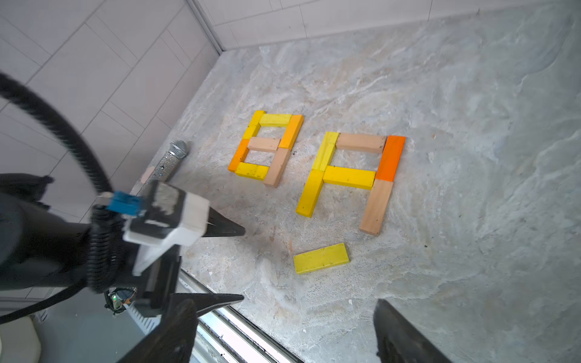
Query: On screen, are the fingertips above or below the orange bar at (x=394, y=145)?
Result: The fingertips appear below the orange bar at (x=394, y=145) in the picture.
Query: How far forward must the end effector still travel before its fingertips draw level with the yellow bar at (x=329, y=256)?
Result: 19.5 cm or so.
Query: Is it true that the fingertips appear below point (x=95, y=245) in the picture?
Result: Yes.
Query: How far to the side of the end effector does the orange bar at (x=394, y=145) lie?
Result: About 20.0 cm to the right.
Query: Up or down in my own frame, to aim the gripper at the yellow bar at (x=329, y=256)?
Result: You'd move down.
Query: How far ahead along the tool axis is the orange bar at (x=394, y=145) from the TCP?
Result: Approx. 30.2 cm.
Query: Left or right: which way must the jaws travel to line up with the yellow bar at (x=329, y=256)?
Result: I'm going with right.
